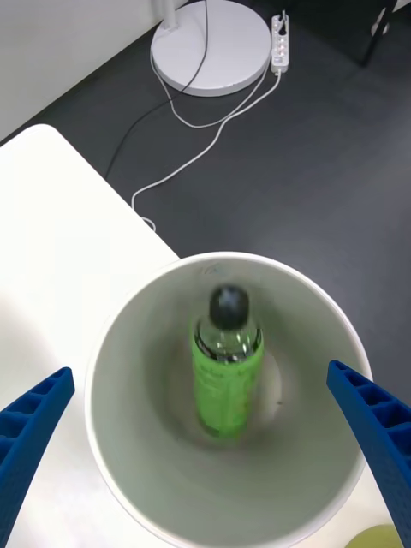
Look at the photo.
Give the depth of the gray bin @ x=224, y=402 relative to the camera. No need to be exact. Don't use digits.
thirty-two centimetres
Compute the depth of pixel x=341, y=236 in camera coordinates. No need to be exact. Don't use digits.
one hundred twenty-eight centimetres
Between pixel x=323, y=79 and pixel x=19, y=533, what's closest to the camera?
pixel x=19, y=533
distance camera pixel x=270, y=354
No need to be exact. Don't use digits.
forty-two centimetres
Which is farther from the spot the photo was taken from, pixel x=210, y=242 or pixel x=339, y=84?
pixel x=339, y=84
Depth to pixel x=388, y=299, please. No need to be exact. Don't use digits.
one hundred nineteen centimetres
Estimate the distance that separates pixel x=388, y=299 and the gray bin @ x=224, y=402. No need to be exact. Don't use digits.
one hundred eight centimetres
